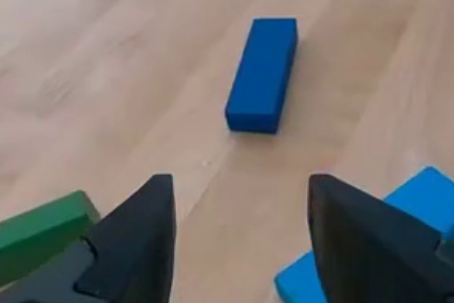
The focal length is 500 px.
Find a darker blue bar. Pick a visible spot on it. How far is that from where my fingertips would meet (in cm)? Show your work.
Where the fingertips would meet: at (235, 203), depth ≈ 11.0 cm
Darker blue bar: at (263, 74), depth ≈ 24.7 cm
Ahead = object depth - fingertip depth = 24.7 - 11.0 = 13.7 cm
Right of the fingertips ≈ 2.7 cm
Down from the fingertips ≈ -4.0 cm
Distance = √(ahead² + right² + down²) = √(13.7² + 2.7² + (-4.0)²) = 14.5 cm
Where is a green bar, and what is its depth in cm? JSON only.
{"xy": [5, 247], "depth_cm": 20.0}
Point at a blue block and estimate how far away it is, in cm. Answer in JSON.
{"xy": [434, 204], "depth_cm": 17.9}
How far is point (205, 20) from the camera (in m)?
0.312
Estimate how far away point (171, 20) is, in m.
0.321
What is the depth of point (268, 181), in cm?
22.0
